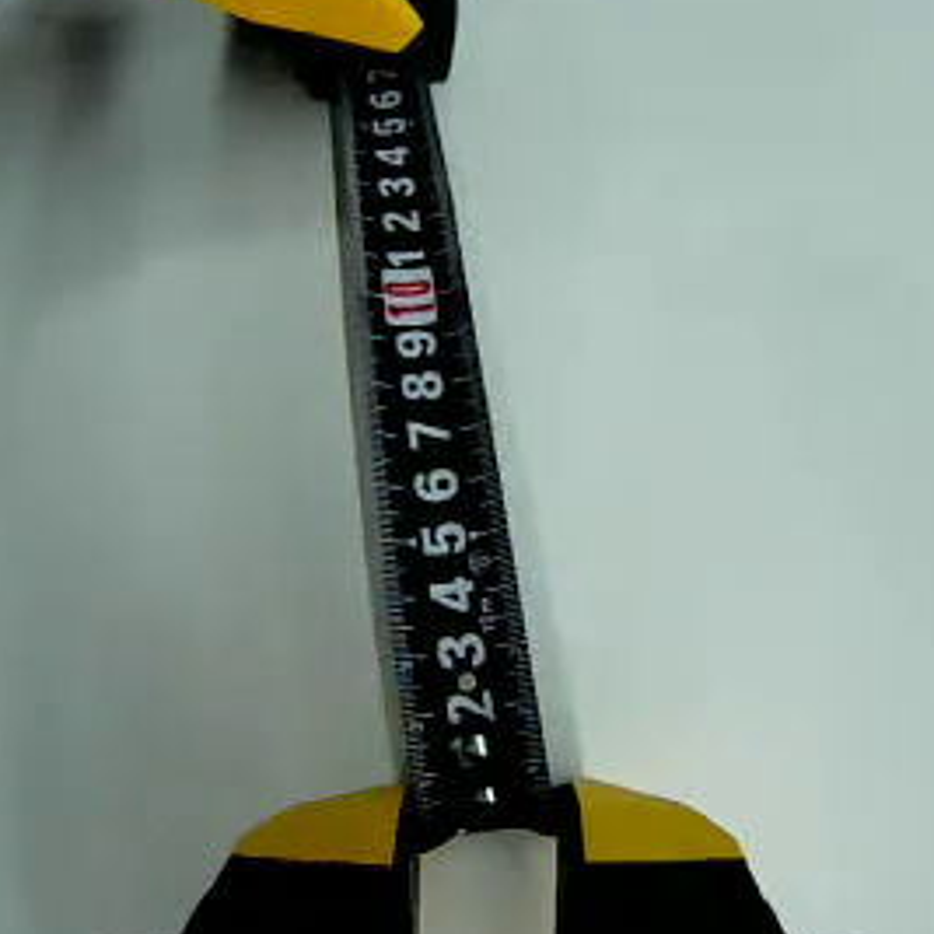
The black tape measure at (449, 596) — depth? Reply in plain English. Looking through the camera, the black tape measure at (449, 596) is about 11.7 centimeters away.
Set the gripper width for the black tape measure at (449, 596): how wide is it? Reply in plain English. The breadth of the black tape measure at (449, 596) is about 2.2 centimeters.
